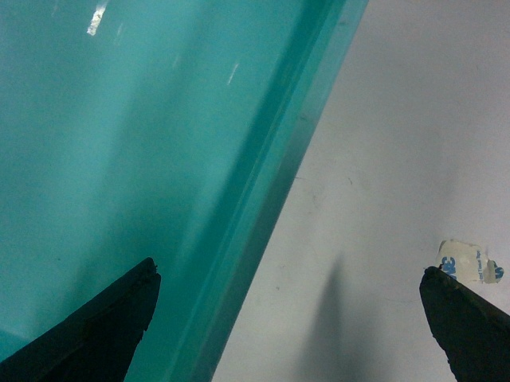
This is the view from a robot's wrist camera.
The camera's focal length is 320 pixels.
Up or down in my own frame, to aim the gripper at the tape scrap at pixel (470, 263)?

Down

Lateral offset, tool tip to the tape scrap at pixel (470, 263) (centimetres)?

Right by 9.7 centimetres

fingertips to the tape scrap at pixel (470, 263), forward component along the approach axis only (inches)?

2.0 inches

